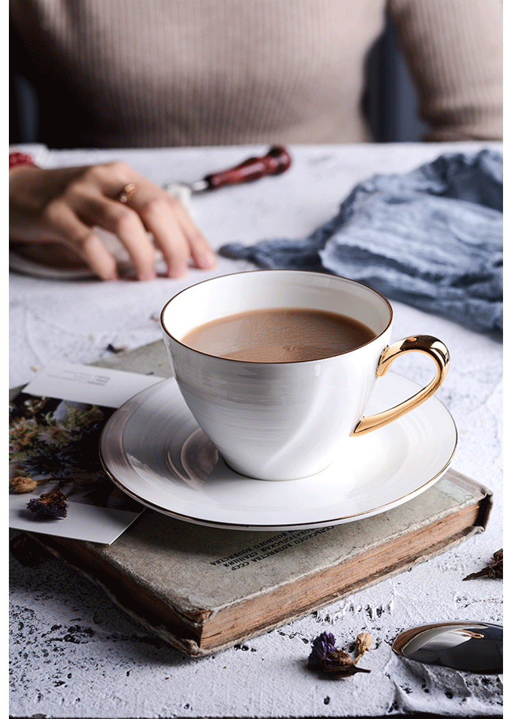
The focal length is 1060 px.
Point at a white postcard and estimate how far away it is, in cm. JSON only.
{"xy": [68, 453], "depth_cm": 50.4}
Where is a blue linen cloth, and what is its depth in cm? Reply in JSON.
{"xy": [414, 238], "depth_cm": 73.1}
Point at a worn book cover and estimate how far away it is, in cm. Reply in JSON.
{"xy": [261, 565], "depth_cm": 42.6}
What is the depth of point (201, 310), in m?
0.49
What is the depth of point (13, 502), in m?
0.47
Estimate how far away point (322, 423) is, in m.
0.45
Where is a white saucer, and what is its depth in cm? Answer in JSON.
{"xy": [241, 501], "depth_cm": 44.4}
